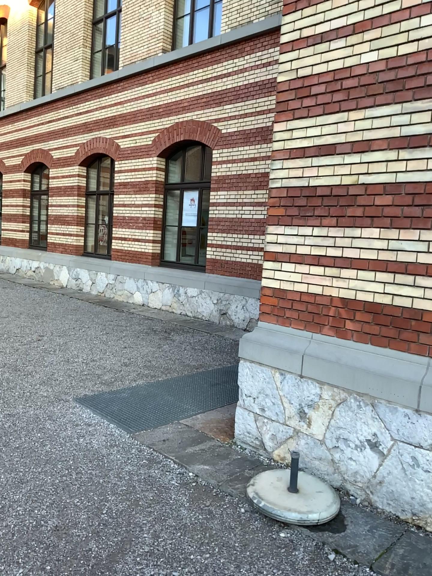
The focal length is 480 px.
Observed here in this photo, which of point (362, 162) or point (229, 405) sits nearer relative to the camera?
point (362, 162)

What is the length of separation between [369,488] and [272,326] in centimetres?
130

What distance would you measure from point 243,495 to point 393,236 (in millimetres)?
1944

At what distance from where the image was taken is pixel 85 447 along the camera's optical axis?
3.65m

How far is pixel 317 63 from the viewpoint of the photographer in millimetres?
3414

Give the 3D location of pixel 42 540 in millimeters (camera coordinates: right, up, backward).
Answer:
(-926, -1387, -2562)

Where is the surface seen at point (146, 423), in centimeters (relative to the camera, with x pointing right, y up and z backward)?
(-61, -125, -420)

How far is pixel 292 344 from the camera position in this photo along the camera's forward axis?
354cm

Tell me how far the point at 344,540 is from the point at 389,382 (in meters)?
0.96

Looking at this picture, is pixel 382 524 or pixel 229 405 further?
pixel 229 405

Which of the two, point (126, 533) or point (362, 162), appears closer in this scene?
point (126, 533)

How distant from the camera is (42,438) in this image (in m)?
3.77

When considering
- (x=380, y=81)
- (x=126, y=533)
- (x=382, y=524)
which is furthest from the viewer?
(x=380, y=81)

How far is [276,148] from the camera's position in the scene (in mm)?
3742

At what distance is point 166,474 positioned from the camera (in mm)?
3324

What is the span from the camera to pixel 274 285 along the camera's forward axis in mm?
3711

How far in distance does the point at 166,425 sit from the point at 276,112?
2764 millimetres

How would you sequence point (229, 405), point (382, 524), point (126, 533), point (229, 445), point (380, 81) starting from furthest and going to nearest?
point (229, 405)
point (229, 445)
point (380, 81)
point (382, 524)
point (126, 533)

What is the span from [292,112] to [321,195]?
0.70 m

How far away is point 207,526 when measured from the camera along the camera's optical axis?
2.79 m

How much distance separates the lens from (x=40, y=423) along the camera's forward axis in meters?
4.05

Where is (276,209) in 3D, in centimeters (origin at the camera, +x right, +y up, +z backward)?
(48, 57, -373)

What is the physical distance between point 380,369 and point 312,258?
904 millimetres
